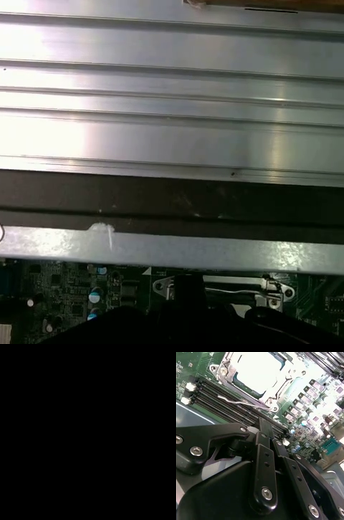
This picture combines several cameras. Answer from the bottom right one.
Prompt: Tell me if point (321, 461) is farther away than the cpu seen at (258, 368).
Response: yes

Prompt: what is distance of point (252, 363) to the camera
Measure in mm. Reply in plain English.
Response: Point (252, 363) is at a depth of 157 millimeters.

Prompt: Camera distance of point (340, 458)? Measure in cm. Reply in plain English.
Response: Point (340, 458) is at a depth of 20.8 centimeters.

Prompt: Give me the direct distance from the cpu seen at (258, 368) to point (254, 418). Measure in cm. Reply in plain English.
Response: The straight-line distance between the cpu seen at (258, 368) and point (254, 418) is 6.8 centimeters.

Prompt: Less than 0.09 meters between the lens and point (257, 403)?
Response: no

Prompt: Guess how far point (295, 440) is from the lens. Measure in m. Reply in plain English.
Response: Along the camera's viewing axis, point (295, 440) is 0.227 meters out.

